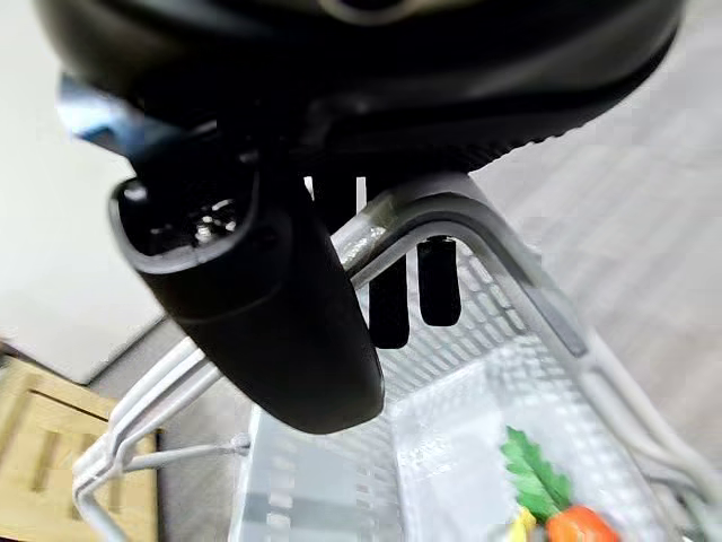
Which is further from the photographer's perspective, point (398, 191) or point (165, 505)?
point (165, 505)

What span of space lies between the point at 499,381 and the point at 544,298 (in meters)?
0.35

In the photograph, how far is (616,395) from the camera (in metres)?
0.10

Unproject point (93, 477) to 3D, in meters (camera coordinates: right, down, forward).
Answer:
(-0.122, 0.089, 0.155)

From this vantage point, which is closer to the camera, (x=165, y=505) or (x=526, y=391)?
(x=526, y=391)

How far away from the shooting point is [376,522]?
1.173 ft

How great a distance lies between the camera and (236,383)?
0.235ft

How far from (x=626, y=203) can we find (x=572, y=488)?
2.623ft

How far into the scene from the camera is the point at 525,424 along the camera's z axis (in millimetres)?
367

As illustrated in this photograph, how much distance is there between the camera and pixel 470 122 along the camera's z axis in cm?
6.0

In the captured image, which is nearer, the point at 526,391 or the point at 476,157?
the point at 476,157

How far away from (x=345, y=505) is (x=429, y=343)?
0.20 metres

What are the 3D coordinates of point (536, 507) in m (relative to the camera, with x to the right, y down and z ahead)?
(0.160, 0.203, 0.306)

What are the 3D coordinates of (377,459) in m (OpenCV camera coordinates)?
(0.022, 0.211, 0.406)

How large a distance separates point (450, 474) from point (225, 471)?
32.64 inches

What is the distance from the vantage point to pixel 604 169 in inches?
37.51

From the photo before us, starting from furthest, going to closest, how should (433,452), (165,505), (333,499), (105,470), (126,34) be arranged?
(165,505)
(433,452)
(333,499)
(105,470)
(126,34)

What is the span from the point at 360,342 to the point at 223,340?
0.096 feet

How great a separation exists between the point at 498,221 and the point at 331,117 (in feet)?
0.19

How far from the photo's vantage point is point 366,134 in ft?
0.19

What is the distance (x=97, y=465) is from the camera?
153 mm

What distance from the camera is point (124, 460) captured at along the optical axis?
5.91 inches

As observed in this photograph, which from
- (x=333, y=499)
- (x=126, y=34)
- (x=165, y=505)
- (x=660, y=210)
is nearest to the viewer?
(x=126, y=34)
